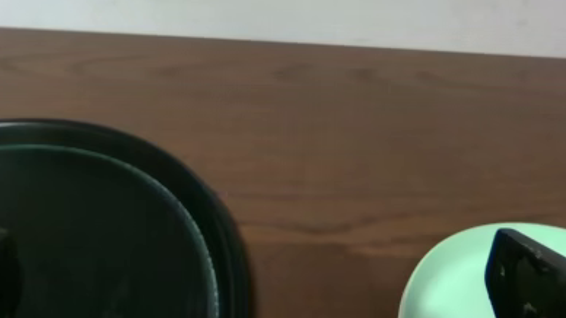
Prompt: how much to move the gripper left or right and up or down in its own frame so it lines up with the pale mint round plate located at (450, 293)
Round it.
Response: Go 12 centimetres right and 14 centimetres down.

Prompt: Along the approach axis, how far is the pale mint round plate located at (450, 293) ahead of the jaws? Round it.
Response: 13 centimetres along the approach axis.

